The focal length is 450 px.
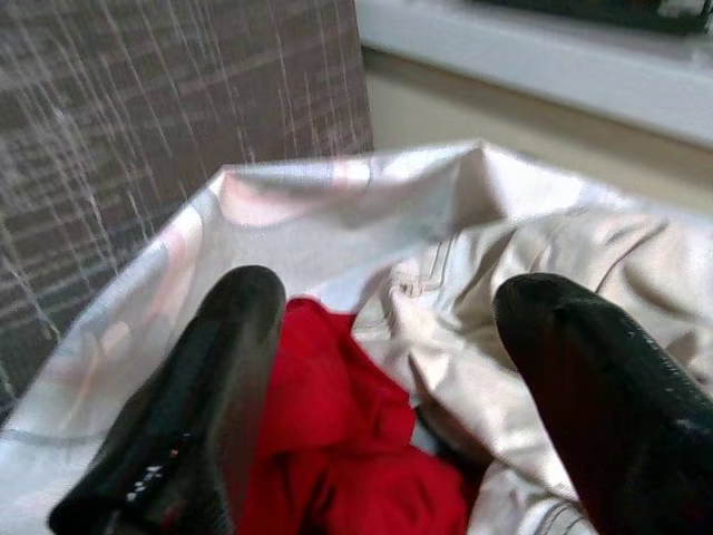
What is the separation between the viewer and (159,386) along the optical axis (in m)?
0.062

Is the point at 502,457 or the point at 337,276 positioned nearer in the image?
the point at 502,457

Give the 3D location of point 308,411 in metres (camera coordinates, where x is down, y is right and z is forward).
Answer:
(0.054, -0.018, 0.163)

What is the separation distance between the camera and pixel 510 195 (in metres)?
0.214

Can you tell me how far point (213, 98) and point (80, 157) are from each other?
0.079m

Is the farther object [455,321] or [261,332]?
[455,321]

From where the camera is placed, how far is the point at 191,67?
0.243 meters

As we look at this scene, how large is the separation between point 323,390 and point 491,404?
0.210 feet

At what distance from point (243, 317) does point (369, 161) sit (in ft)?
0.488

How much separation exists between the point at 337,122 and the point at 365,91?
0.131 ft

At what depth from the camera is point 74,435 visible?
0.138 metres

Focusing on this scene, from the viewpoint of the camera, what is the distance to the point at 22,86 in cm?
19.0

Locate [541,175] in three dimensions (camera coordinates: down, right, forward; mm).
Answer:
(-42, 90, 218)

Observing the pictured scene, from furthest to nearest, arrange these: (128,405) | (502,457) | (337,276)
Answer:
(337,276)
(502,457)
(128,405)

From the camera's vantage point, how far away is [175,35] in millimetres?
234

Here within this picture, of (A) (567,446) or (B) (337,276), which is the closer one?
(A) (567,446)

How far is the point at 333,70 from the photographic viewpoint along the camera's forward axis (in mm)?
318

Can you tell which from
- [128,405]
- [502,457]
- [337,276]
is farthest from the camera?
[337,276]

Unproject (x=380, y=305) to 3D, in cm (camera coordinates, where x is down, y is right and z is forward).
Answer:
(2.0, 1.0, 20.5)

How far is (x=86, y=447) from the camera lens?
5.47 inches

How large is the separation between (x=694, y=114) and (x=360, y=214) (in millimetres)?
182

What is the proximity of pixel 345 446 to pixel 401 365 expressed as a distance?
4.1cm

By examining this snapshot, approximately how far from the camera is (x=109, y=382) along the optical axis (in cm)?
15.6
